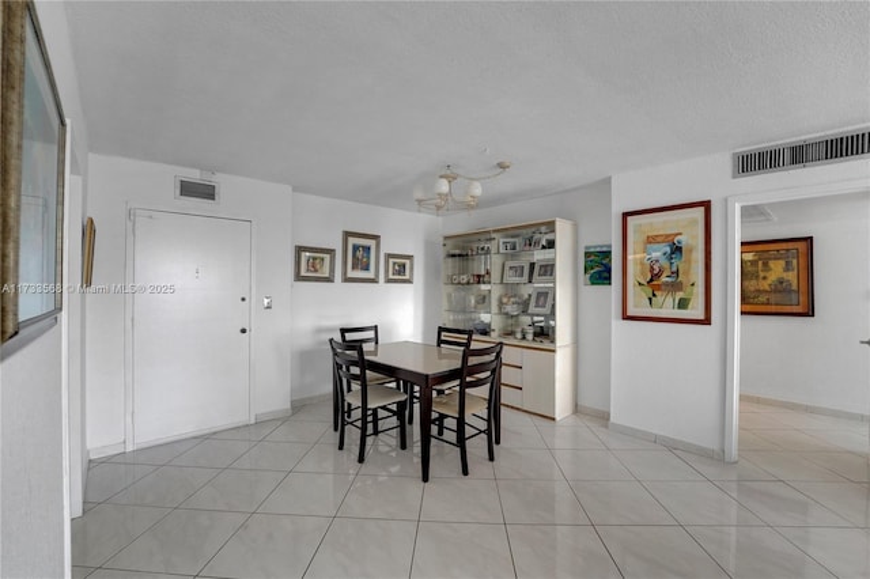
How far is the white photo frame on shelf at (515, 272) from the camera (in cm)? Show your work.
Edges: (503, 272), (529, 272)
Physical size ≈ 32.0 cm
Size in the image = 529 - 503 = 26 px
Focal length ≈ 380 px
Depth = focal length · physical size / size in the image = 380 · 32.0 / 26 = 467.7 cm
